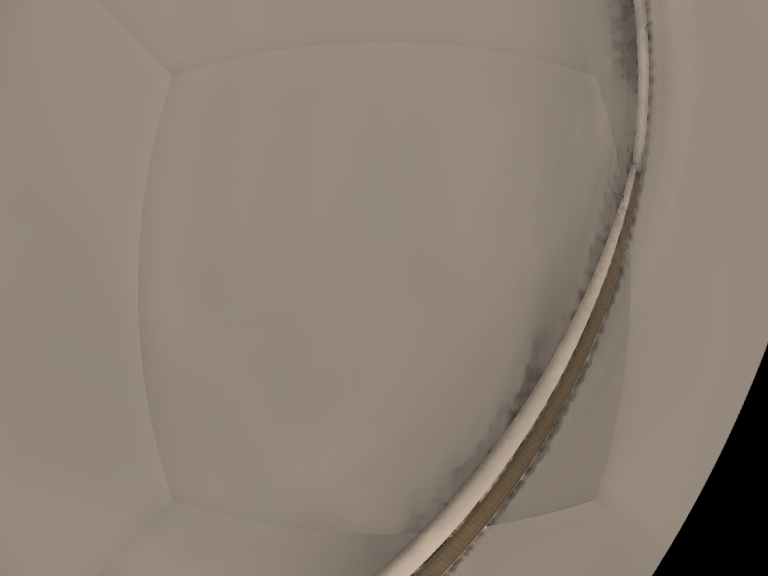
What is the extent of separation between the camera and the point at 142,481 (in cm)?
8.0

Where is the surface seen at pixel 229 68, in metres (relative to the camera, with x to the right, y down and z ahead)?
(-0.042, -0.060, 0.064)

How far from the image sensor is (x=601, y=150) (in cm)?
49.2

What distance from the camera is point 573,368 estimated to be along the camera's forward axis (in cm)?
85.2

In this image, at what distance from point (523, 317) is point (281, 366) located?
1.043 feet

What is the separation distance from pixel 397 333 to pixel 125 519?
0.167m

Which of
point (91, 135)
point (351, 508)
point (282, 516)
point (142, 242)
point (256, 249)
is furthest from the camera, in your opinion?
point (351, 508)

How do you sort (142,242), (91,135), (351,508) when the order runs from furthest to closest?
(351,508) > (142,242) > (91,135)

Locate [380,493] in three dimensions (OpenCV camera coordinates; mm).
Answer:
(-3, 187, 243)

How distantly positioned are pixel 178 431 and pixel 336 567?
0.325 m

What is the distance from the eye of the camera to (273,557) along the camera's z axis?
161mm

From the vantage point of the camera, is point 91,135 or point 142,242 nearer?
point 91,135

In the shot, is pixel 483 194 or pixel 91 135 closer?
pixel 91 135

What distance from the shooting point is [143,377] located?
0.246 ft

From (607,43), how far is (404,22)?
0.677 m

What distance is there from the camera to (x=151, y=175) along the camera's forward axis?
2.41 inches

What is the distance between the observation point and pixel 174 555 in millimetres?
96

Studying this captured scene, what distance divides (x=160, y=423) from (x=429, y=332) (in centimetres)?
15.3

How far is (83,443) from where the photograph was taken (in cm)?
6.0

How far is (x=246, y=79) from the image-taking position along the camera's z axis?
0.069m

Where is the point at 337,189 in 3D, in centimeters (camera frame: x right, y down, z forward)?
(-1.6, -3.5, 10.6)

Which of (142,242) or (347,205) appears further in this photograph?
(347,205)

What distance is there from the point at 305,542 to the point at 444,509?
495 millimetres
